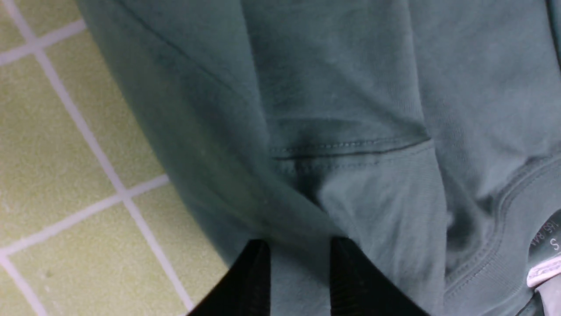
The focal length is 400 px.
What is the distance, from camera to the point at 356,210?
0.136m

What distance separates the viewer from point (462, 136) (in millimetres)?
153

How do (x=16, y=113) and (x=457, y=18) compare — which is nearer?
(x=16, y=113)

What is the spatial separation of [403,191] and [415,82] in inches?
1.50

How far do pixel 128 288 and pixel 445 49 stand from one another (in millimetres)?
138

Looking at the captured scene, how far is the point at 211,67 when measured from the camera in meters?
0.116

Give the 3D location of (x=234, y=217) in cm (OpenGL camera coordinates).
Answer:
(-1.7, -1.7, -12.7)

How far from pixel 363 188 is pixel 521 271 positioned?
96 mm

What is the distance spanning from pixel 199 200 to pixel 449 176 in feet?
0.310

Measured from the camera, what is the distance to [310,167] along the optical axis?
0.128m

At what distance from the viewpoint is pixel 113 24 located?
0.111 meters

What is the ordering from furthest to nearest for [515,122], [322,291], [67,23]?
1. [515,122]
2. [322,291]
3. [67,23]

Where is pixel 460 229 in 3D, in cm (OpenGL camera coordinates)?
(6.9, -2.6, -15.9)

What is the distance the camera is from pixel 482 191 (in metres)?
0.161

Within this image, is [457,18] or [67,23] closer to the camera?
[67,23]

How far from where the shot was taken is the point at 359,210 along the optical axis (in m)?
0.137

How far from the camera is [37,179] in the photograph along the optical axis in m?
0.119

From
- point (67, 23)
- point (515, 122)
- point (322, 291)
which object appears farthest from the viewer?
point (515, 122)

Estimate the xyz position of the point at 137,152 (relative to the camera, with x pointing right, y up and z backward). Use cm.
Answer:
(-4.7, 0.4, -12.5)

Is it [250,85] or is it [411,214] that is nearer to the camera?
[250,85]

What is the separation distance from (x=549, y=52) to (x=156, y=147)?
0.154 m

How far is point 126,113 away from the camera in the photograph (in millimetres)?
121

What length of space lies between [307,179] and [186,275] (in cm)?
5.5
